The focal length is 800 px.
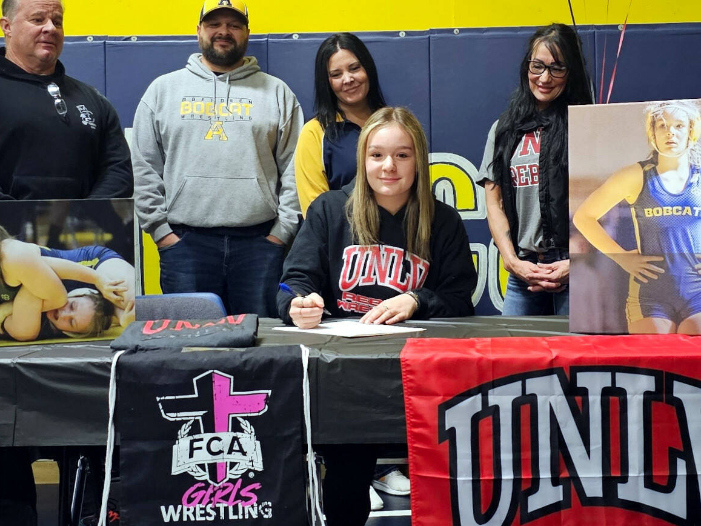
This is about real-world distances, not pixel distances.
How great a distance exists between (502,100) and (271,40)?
3.28 ft

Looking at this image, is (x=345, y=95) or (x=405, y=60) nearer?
(x=345, y=95)

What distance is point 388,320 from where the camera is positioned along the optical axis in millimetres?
1870

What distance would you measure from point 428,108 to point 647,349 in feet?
6.72

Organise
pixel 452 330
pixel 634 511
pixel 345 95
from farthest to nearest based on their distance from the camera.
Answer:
pixel 345 95, pixel 452 330, pixel 634 511

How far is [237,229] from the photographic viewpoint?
294 cm

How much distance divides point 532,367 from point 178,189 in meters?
1.83

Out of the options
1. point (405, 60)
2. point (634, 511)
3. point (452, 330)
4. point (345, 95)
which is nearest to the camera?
point (634, 511)

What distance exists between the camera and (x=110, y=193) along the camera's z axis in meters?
2.56

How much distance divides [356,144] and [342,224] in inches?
25.9

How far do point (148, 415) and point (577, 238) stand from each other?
0.94 m

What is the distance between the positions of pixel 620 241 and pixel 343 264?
73cm

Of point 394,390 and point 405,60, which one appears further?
point 405,60

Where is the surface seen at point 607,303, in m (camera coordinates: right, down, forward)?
(0.54, 0.08, 1.68)

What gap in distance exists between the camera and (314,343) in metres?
1.59

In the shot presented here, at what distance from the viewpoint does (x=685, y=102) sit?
1665 millimetres

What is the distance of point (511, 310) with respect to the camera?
8.23 feet

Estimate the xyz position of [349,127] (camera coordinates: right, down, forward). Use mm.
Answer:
(-5, -476, 2816)

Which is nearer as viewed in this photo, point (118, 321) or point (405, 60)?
point (118, 321)

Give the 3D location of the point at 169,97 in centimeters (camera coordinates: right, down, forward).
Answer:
(-68, -62, 299)

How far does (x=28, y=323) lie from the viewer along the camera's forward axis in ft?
5.31

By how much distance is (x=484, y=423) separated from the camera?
1467 mm

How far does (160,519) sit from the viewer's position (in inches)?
57.0
